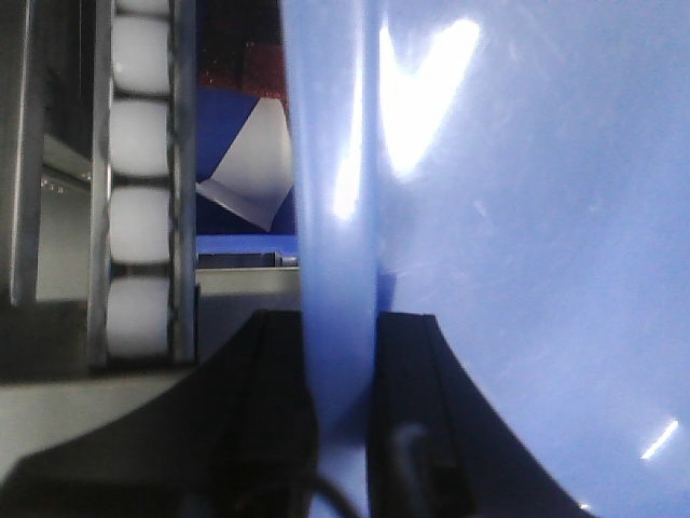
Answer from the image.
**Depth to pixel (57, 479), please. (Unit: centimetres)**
5.4

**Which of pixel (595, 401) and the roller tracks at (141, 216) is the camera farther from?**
roller tracks at (141, 216)

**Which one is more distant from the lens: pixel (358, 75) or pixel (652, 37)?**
pixel (652, 37)

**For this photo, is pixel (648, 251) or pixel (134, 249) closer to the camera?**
pixel (648, 251)

